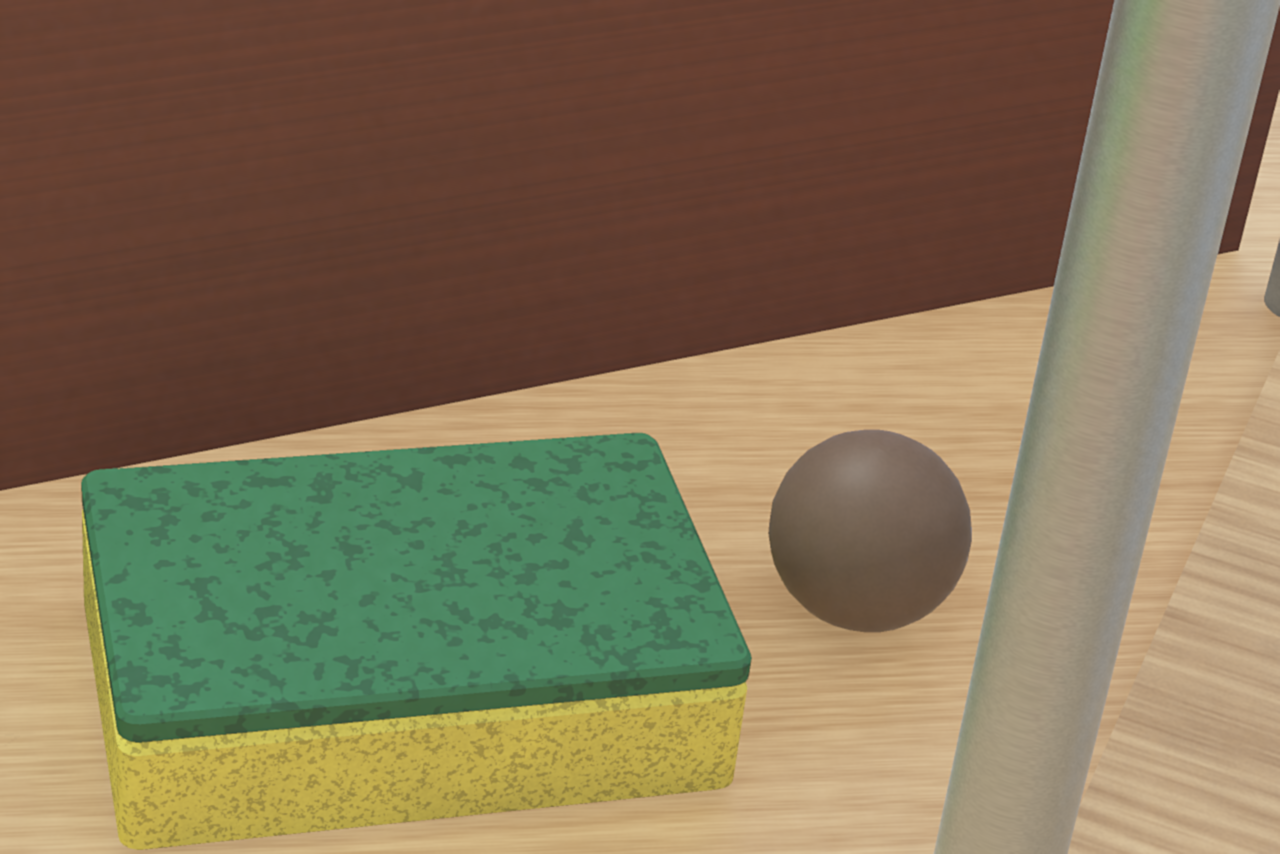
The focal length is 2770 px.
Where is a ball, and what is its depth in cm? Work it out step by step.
Location: (870, 530)
Endpoints: (799, 602), (941, 459)
Apparent size = sqrt((941 - 799)^2 + (602 - 459)^2) = 202 px
True size ≈ 3.9 cm
Depth = focal length * true size / apparent size = 2770 * 3.9 / 202 = 53.5 cm
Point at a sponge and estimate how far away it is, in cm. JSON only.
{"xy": [403, 637], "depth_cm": 48.6}
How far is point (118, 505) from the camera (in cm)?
50.9
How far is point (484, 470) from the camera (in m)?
0.529
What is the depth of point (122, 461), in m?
0.571
